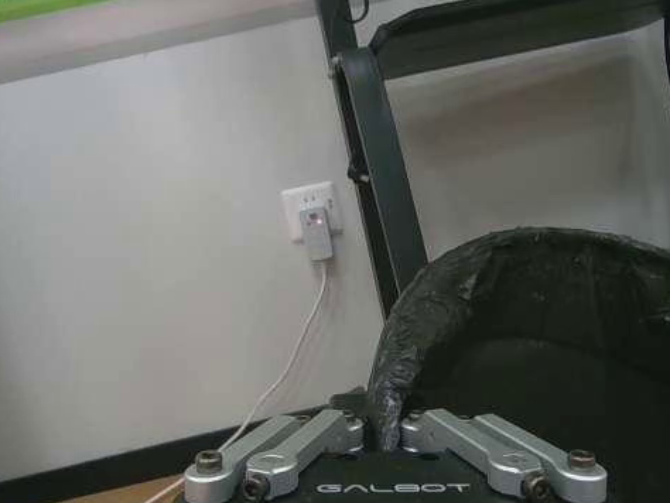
[request] which is deeper point [461, 55] or point [338, 139]
[reply] Point [338, 139].
[request] So how far away from us is the wall socket at [296, 209] in this picture (metres)? No need to be exact.
[reply] 0.91 meters.
[request] Which sits closer to the camera, point [584, 24] or point [386, 161], in this frame?
[reply] Point [386, 161].
[request] Work out how far point [566, 133] is from the camera's viewpoint. Measure in metres. No need to be exact.
[reply] 0.92 meters.
